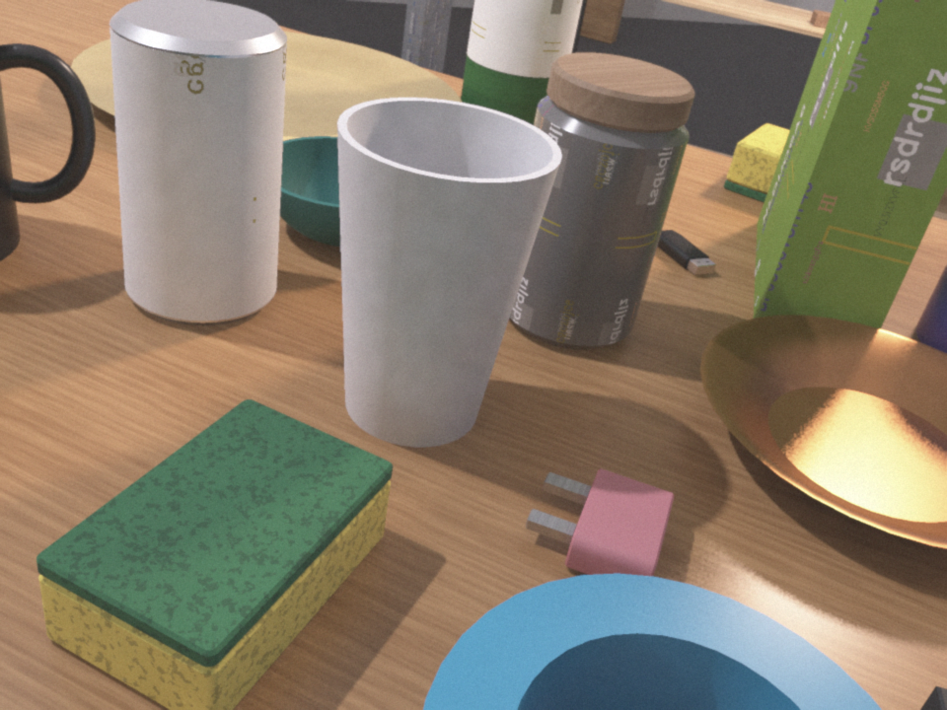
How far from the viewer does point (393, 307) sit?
31.2 cm

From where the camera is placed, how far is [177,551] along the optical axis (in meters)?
0.246

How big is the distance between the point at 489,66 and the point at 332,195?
0.676ft

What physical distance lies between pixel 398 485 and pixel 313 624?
0.069 meters

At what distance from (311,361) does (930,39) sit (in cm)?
29.2

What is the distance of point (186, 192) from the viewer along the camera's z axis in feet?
1.174

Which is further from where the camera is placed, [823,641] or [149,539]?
[823,641]

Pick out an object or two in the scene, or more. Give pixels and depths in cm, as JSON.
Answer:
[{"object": "cup", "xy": [432, 256], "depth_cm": 29.6}, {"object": "sponge", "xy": [215, 557], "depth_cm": 24.6}]

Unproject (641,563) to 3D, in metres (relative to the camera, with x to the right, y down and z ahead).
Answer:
(0.054, 0.067, 0.296)

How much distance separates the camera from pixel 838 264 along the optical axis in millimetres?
440

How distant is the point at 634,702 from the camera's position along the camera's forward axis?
24.1 centimetres

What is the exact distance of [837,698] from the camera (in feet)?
0.718

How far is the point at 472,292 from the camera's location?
1.010 ft

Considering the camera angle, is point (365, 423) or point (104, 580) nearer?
point (104, 580)

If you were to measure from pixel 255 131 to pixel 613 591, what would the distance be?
226 millimetres

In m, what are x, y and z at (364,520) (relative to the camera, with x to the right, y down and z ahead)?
(-0.034, 0.051, 0.283)

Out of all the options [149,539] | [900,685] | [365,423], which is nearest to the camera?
[149,539]

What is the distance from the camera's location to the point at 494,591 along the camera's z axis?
0.295m
